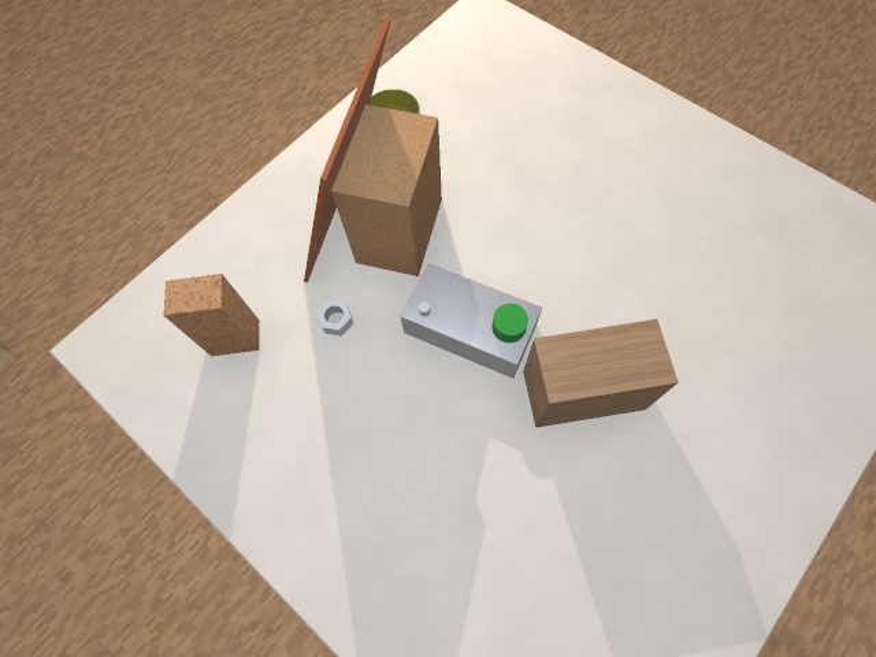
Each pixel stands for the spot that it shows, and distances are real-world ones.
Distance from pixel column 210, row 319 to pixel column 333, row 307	128 millimetres
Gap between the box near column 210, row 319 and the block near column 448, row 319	153 millimetres
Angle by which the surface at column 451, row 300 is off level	0 deg
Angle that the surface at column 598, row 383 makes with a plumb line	90 deg
